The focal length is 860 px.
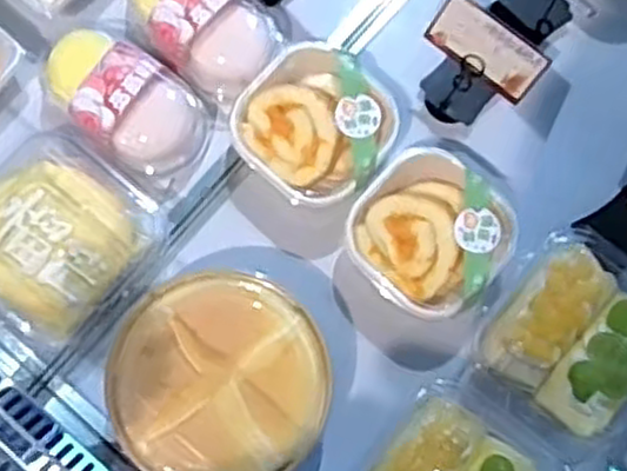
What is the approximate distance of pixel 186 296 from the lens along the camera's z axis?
2.021ft

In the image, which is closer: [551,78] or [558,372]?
[558,372]

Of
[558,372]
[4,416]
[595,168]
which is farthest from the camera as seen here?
[595,168]

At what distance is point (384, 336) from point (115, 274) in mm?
216

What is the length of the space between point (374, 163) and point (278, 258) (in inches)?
4.54

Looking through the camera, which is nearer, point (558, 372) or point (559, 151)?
point (558, 372)

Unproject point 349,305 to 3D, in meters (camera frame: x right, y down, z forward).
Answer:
(0.029, 0.056, 0.693)

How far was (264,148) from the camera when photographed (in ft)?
2.19

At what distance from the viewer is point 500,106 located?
2.357 feet

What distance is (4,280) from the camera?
0.64m

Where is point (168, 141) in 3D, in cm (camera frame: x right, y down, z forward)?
(-11.5, -7.4, 67.9)

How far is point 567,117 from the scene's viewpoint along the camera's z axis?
0.72 metres

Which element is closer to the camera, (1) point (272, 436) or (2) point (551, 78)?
(1) point (272, 436)

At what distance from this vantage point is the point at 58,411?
0.66 metres

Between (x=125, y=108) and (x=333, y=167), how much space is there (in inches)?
6.55

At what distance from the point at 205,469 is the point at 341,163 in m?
0.25

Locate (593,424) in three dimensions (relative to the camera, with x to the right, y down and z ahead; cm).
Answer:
(20.8, 14.1, 64.4)

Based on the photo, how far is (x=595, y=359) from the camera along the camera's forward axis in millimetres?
640

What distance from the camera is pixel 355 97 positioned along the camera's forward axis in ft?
2.16

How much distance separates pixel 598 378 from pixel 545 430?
55 millimetres

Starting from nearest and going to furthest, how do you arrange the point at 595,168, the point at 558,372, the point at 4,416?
1. the point at 4,416
2. the point at 558,372
3. the point at 595,168

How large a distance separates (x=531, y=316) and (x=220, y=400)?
23.7 centimetres

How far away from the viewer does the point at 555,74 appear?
722mm
